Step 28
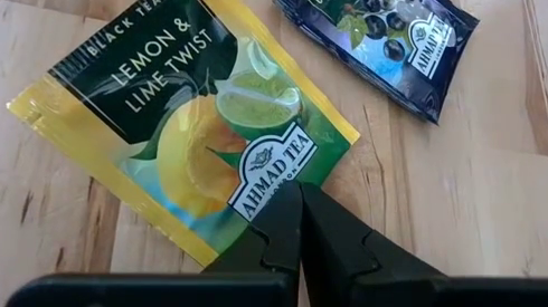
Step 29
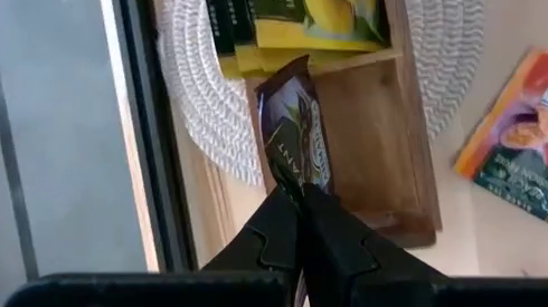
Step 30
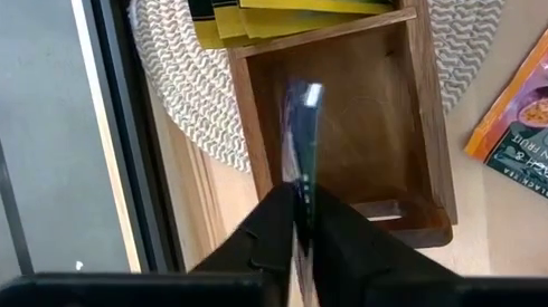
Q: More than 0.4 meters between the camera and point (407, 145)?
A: No.
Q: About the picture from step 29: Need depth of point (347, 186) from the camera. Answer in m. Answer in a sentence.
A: Point (347, 186) has a depth from the camera of 0.210 meters.
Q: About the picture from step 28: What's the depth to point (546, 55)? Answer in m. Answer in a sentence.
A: The distance from the camera to point (546, 55) is 0.211 meters.
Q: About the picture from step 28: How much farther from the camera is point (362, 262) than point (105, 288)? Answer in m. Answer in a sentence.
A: Behind point (105, 288), at a greater camera distance, sits point (362, 262), by 0.029 meters.
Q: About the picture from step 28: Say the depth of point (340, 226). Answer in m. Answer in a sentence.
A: Judging by eye, point (340, 226) is 0.079 meters from the camera.
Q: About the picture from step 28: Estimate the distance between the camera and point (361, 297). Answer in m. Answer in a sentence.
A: Point (361, 297) is at a depth of 0.057 meters.
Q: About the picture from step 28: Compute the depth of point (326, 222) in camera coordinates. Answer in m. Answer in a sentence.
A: The distance between the lens and point (326, 222) is 0.081 meters.
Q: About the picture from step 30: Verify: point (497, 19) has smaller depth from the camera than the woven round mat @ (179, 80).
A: Yes.
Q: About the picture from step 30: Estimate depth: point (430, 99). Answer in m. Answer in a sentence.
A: The camera's distance to point (430, 99) comes out to 0.134 meters.
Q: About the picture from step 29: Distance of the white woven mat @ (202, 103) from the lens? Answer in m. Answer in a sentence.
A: Judging by eye, the white woven mat @ (202, 103) is 0.240 meters from the camera.
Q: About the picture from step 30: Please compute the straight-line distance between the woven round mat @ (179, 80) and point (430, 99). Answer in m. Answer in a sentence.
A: The Euclidean distance from the woven round mat @ (179, 80) to point (430, 99) measures 0.140 meters.
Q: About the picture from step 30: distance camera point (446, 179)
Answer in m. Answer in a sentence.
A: Judging by eye, point (446, 179) is 0.138 meters from the camera.
